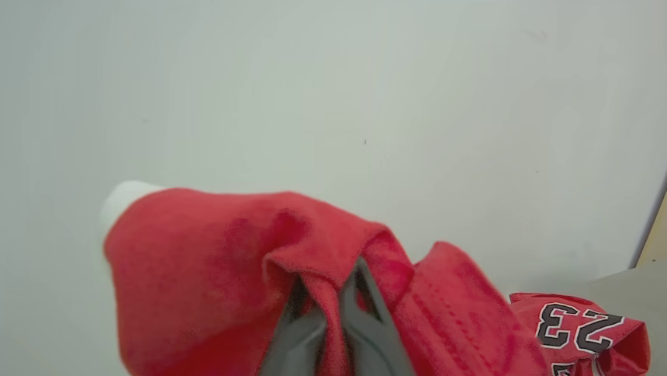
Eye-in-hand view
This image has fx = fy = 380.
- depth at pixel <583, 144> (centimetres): 107
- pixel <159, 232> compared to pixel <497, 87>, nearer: pixel <159, 232>
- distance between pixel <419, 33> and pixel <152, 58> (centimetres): 44
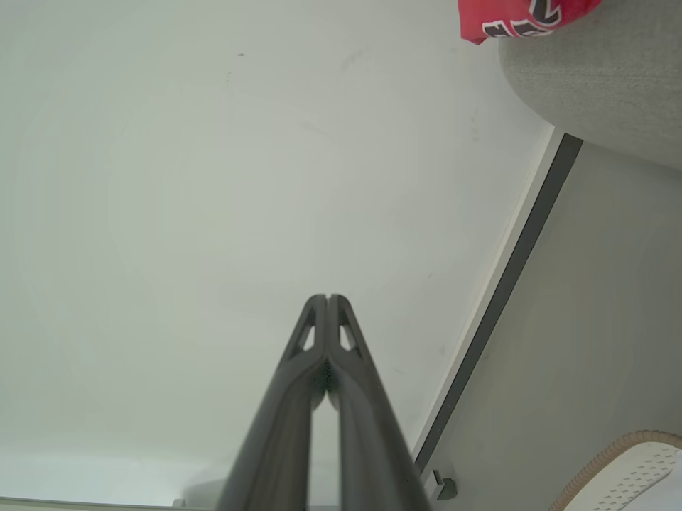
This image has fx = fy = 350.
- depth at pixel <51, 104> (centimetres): 52
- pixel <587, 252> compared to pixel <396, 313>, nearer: pixel <587, 252>
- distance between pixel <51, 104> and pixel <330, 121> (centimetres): 43
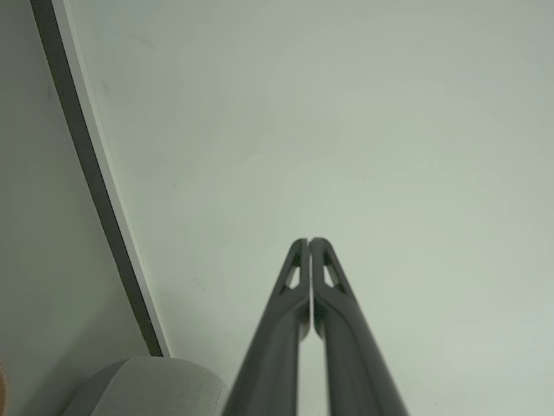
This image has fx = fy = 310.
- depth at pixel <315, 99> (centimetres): 58
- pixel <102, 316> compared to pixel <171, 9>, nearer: pixel <171, 9>
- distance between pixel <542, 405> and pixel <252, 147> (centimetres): 132
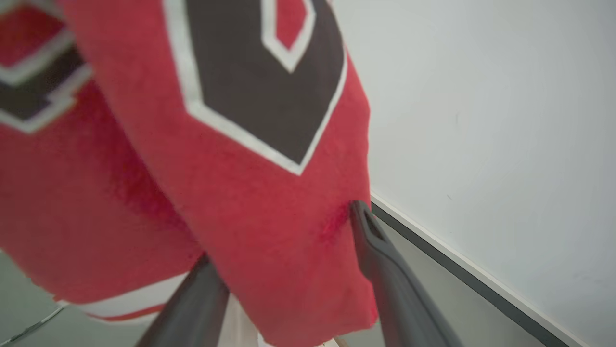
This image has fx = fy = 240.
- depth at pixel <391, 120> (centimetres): 63
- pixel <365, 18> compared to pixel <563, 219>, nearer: pixel <563, 219>
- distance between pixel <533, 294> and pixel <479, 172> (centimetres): 31
